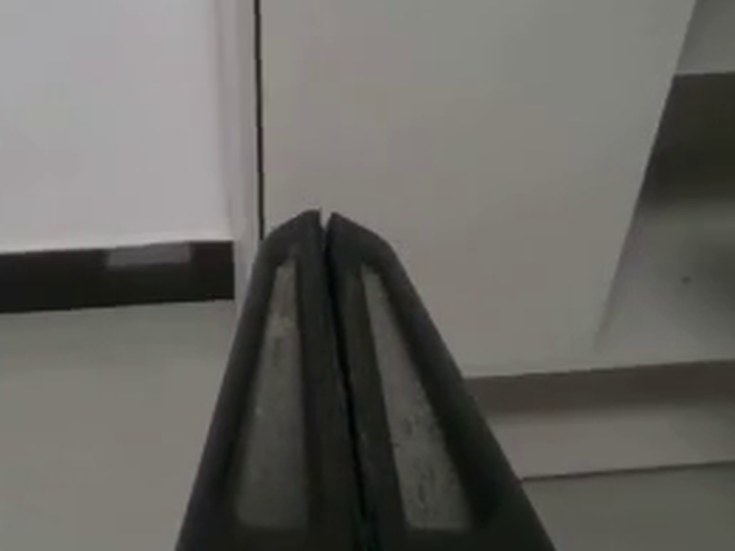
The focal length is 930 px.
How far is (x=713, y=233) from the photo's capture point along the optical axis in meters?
0.927

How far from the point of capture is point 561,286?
733 millimetres

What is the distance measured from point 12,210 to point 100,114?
0.465 feet

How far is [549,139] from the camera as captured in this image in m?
0.642

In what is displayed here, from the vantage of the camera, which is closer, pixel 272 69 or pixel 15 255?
pixel 272 69

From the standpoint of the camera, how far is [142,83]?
84.9 centimetres

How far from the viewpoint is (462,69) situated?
0.595 metres

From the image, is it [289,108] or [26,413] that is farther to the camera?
[26,413]

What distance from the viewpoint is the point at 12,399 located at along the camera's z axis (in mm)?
878

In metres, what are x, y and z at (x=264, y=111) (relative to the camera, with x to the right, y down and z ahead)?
(-0.068, -0.103, 0.578)

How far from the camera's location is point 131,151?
2.912ft

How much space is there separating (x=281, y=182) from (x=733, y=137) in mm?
572

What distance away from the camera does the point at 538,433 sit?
0.895 m

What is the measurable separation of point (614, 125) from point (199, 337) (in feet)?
1.624

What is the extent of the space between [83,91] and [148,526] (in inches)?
16.08

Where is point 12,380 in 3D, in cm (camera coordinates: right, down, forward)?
(-36.3, 10.7, 89.4)

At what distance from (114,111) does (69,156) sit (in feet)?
0.221

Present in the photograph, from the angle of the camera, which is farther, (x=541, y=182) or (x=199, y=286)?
(x=199, y=286)

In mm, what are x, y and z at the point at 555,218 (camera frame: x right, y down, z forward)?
(132, -41, 688)

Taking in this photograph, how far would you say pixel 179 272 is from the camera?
973mm

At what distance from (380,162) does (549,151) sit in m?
0.118
